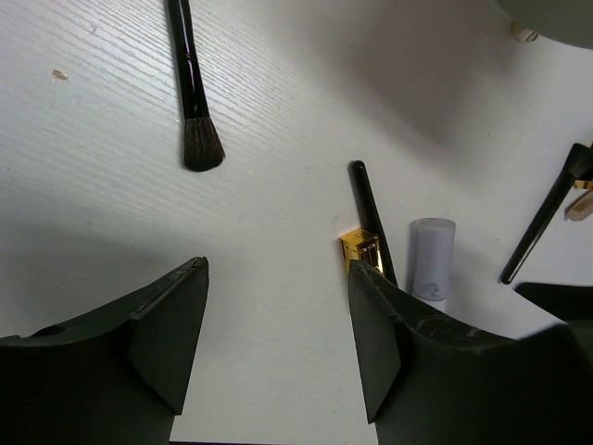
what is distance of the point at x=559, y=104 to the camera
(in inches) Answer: 15.4 inches
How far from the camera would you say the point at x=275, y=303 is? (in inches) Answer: 11.1 inches
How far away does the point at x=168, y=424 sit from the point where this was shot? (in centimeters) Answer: 10.5 centimeters
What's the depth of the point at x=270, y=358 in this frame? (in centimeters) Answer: 29.3 centimeters
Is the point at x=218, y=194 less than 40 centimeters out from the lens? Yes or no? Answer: yes
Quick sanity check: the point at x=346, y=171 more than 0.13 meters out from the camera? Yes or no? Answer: yes
